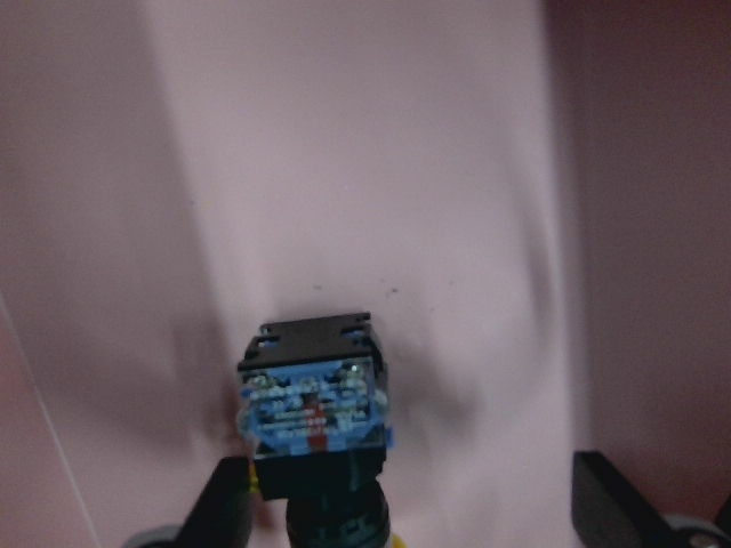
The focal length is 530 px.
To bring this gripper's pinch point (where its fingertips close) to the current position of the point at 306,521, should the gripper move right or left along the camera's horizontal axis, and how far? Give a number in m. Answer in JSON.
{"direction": "left", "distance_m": 0.028}

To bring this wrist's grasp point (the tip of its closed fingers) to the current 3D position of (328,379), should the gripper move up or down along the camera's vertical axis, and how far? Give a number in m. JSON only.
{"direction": "up", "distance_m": 0.033}

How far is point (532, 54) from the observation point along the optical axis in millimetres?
135

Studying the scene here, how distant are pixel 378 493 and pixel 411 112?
10.3 cm

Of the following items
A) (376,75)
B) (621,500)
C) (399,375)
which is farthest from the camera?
(399,375)

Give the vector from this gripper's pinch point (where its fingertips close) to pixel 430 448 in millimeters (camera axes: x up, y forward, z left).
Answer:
(4, 5, -7)

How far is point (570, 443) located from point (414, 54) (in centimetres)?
12.5

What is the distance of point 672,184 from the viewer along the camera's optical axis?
0.479 ft

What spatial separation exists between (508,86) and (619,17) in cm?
3.2

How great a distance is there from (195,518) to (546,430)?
4.20 inches

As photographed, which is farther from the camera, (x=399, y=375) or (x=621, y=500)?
(x=399, y=375)

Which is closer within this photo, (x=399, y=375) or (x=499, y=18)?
(x=499, y=18)

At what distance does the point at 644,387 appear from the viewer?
16.3 cm

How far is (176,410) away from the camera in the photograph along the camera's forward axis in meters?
0.155

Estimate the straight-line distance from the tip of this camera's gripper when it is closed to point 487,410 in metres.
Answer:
0.030

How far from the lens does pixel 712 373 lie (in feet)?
0.535

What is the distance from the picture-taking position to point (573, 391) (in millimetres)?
162

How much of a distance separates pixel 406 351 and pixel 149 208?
3.19 inches

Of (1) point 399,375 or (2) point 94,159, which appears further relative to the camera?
(1) point 399,375

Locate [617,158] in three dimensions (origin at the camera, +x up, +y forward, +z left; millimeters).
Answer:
(32, 143, -68)

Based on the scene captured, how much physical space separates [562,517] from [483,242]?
0.233 feet

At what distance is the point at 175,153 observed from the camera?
0.446 ft

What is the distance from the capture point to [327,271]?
147 millimetres

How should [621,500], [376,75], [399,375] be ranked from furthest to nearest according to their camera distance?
1. [399,375]
2. [376,75]
3. [621,500]

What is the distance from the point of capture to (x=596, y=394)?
163mm

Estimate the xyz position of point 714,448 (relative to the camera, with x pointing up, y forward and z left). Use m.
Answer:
(-0.056, 0.171, -0.113)

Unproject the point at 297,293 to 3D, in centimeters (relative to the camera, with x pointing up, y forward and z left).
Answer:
(-0.5, 14.9, 1.9)
